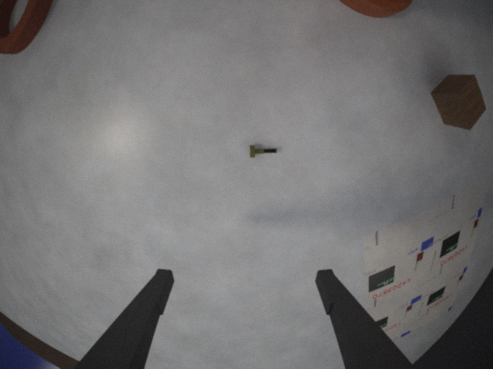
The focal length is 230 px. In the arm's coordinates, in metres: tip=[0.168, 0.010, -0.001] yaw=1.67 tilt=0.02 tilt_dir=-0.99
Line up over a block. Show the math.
Block: at (459, 101)
Where the gripper would land: (246, 220)
Offset right in the picture ~ 0.178 m
Offset up in the picture ~ 0.125 m
Picture right, in the arm's axes = (cos(yaw), sin(yaw)) = (cos(1.67), sin(1.67)) = (-0.099, 0.995)
Picture up, in the arm's axes = (-sin(yaw), cos(yaw)) = (-0.995, -0.099)
Move = offset right * picture right + offset up * picture up = 0.178 * (-0.099, 0.995) + 0.125 * (-0.995, -0.099) = (-0.142, 0.165) m
New position = tip + move = (0.168, 0.010) + (-0.142, 0.165) = (0.026, 0.175) m
Length of the move = sqrt((-0.142)**2 + 0.165**2) = 0.218 m
Lined up before the move (within 0.02 m)? 0.218 >= 0.02, so no
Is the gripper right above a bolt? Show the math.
Bolt: at (260, 151)
Where the gripper would land: (246, 220)
Offset right in the picture ~ 0.010 m
Offset up in the picture ~ 0.064 m
Picture right, in the arm's axes = (cos(yaw), sin(yaw)) = (cos(1.67), sin(1.67)) = (-0.099, 0.995)
Picture up, in the arm's axes = (-sin(yaw), cos(yaw)) = (-0.995, -0.099)
Move = offset right * picture right + offset up * picture up = 0.010 * (-0.099, 0.995) + 0.064 * (-0.995, -0.099) = (-0.065, 0.004) m
New position = tip + move = (0.168, 0.010) + (-0.065, 0.004) = (0.103, 0.014) m
Length of the move = sqrt((-0.065)**2 + 0.004**2) = 0.065 m
Lined up (within 0.02 m)? 0.065 >= 0.02, so no
